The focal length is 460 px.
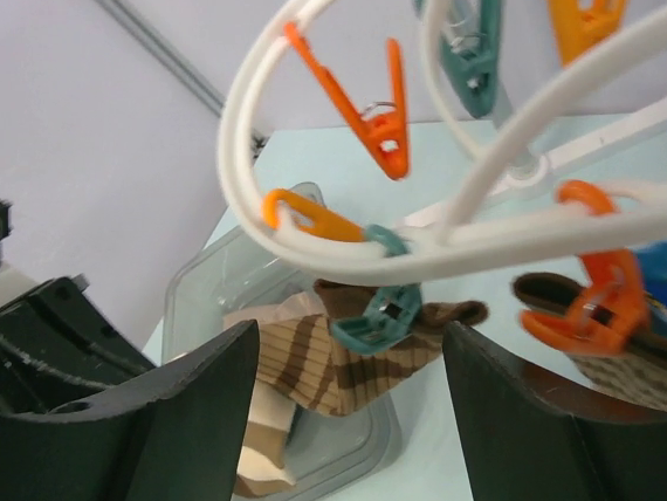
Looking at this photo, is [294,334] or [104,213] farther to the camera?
[104,213]

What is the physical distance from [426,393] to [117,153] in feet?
2.33

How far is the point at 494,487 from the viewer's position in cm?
9.7

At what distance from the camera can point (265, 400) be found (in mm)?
249

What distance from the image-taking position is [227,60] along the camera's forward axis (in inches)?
33.32

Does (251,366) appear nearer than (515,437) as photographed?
No

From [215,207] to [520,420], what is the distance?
3.310ft

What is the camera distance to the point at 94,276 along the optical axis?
0.86 meters

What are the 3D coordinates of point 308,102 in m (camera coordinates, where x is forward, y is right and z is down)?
(0.857, -0.046, -0.271)

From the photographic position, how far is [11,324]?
0.789ft

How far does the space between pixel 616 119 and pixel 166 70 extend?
0.79 m

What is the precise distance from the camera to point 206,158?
1.00 metres

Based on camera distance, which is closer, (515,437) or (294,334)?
(515,437)

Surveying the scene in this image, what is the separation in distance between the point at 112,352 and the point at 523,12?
1.699 ft

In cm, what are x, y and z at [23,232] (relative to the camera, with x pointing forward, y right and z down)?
(77.7, -51.3, -2.9)

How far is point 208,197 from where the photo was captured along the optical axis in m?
1.02

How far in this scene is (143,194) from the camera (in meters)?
0.92

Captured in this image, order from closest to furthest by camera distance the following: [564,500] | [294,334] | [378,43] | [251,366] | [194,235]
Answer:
[564,500] < [251,366] < [294,334] < [378,43] < [194,235]

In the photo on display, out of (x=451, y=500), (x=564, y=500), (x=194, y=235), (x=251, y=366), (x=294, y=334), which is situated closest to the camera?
(x=564, y=500)

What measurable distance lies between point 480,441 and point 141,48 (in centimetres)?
96.2

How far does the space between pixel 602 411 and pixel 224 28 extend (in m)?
0.83

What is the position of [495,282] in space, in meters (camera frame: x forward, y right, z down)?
(0.527, 0.190, 0.040)

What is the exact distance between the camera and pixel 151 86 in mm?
899
